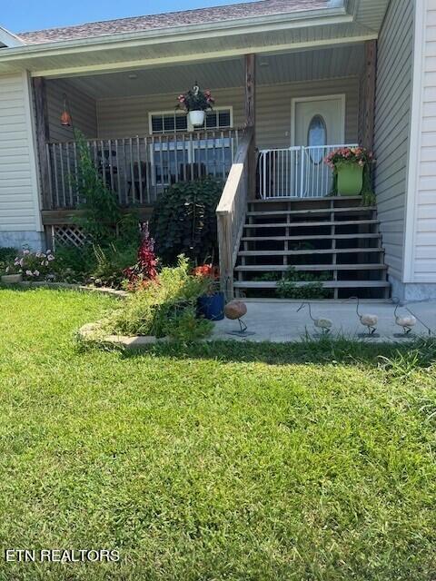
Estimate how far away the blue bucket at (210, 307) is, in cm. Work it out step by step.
Opposite edges: (216, 291), (216, 321)
Actual size ≈ 28.4 cm
Size in the image = 321 - 291 = 30 px
Focal length ≈ 430 px
Distance from the camera = focal length × actual size / size in the image = 430 × 28.4 / 30 = 407.1 cm
